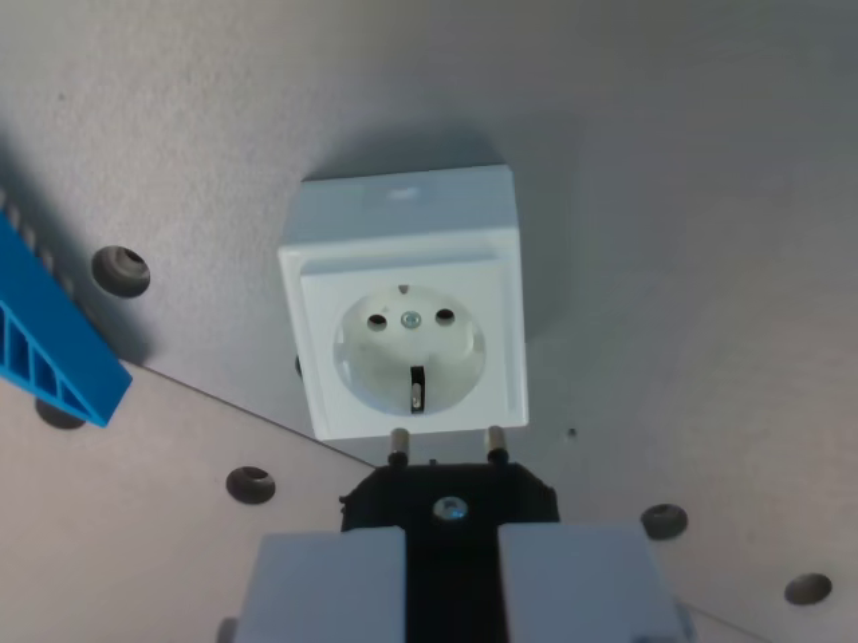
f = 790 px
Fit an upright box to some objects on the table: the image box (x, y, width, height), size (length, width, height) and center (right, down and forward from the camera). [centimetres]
- white power socket: [279, 166, 249, 273], [6.2, 6.0, 4.9], [-0.5, -0.7, 23.0] cm

